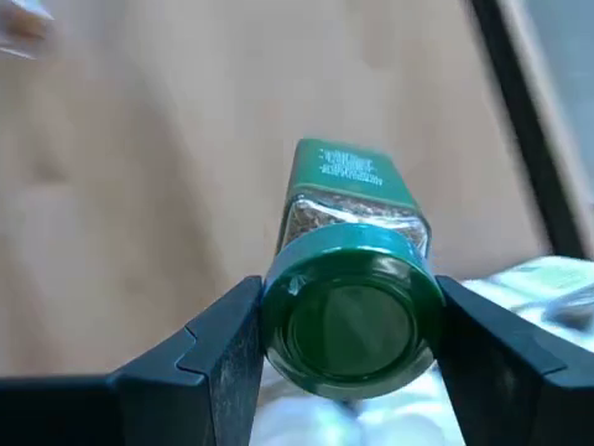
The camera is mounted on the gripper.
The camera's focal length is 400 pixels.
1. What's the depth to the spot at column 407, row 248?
Around 8.8 cm.
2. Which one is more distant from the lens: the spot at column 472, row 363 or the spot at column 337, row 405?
The spot at column 337, row 405.
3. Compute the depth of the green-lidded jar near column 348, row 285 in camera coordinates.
Around 8.2 cm.
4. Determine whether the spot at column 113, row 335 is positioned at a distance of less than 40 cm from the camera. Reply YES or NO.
YES.
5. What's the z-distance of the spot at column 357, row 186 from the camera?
Around 11.9 cm.
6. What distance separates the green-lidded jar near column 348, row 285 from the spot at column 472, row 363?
Around 2.8 cm.
